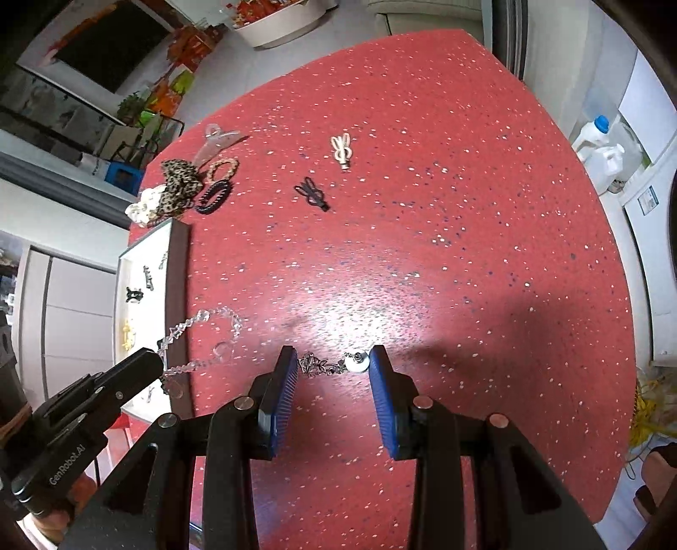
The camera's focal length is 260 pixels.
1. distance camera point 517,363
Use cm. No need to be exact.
Approx. 17 centimetres
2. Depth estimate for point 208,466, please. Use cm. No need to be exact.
Approx. 5 centimetres
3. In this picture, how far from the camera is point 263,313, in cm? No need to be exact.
Approx. 26 centimetres
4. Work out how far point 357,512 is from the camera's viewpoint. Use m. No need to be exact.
Approx. 0.19 metres
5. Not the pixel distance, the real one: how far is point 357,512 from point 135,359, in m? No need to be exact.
Approx. 0.24 metres
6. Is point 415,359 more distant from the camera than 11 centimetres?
Yes
